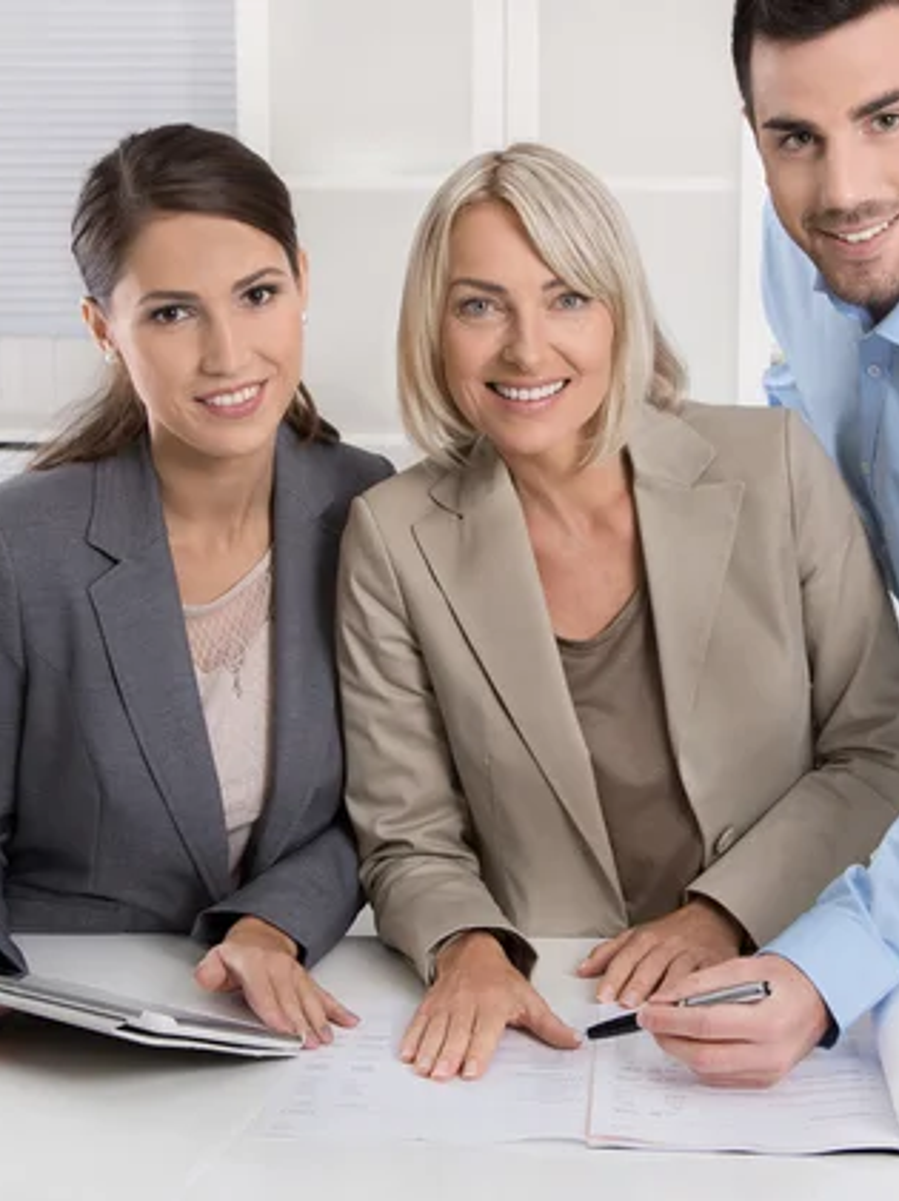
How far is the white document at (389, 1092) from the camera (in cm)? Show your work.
Opposite edges: (291, 1073), (591, 1079)
Physical size ≈ 22.9 cm
Apparent size = √((591 - 291)² + (1079 - 1073)²) = 300 px
Focal length ≈ 1830 px
Distance from the camera = focal length × physical size / apparent size = 1830 × 22.9 / 300 = 139.7 cm
